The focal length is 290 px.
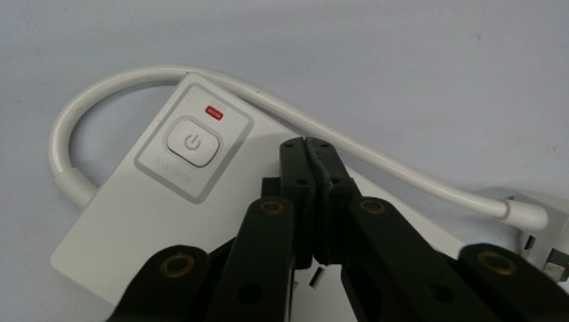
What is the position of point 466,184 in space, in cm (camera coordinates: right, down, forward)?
(9.2, 1.2, 14.7)

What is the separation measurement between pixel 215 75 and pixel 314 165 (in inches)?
2.89

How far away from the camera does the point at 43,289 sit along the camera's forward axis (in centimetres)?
11.5

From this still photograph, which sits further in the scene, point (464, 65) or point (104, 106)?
point (464, 65)

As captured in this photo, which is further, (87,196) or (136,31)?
(136,31)

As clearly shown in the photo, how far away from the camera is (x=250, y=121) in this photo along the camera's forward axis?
11.1 cm

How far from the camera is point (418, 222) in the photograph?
0.113m

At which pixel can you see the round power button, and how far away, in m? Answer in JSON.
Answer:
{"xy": [193, 142], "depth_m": 0.106}

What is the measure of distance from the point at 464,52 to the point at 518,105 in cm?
4.1

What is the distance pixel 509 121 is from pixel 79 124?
0.213m

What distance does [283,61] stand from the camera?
5.72 inches

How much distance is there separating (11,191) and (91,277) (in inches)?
2.33

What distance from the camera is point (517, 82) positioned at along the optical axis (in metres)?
0.161

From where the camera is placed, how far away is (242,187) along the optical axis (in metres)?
0.107

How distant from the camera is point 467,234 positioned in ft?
0.469

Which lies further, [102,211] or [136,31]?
[136,31]

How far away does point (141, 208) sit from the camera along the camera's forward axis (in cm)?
10.2

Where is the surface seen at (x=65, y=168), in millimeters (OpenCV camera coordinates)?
(-87, 3, 114)
